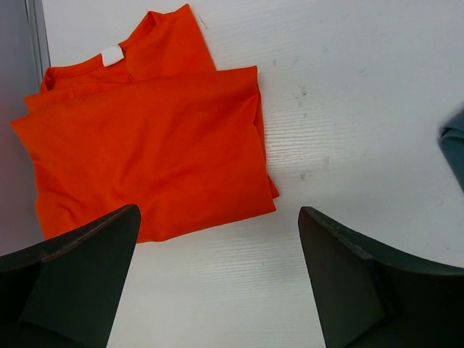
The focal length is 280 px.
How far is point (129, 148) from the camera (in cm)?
29.2
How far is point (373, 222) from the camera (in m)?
0.28
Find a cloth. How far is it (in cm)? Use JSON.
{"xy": [156, 130], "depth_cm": 28.6}
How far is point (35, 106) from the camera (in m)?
0.32
